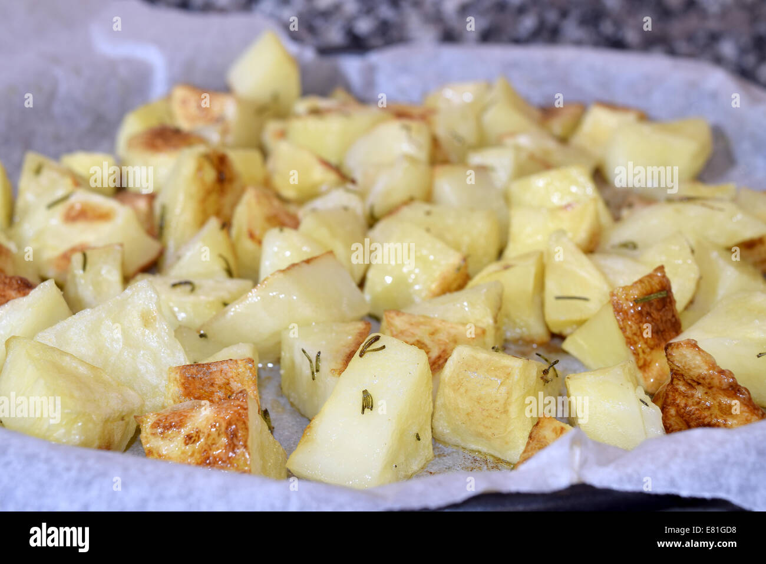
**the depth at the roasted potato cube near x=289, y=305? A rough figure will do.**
It's about 250 mm away.

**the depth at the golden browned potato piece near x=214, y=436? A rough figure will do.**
It's about 211 mm away.

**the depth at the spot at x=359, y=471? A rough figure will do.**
It's about 215 mm away.

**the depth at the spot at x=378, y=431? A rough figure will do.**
It's about 216 mm away.

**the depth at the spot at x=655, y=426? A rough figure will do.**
It's about 222 mm away.

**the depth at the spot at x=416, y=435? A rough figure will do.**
It's about 225 mm away.

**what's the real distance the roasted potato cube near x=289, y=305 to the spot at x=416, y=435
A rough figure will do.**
It comes to 46 mm.

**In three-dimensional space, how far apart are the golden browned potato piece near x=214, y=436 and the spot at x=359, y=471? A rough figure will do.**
It's about 29 mm.

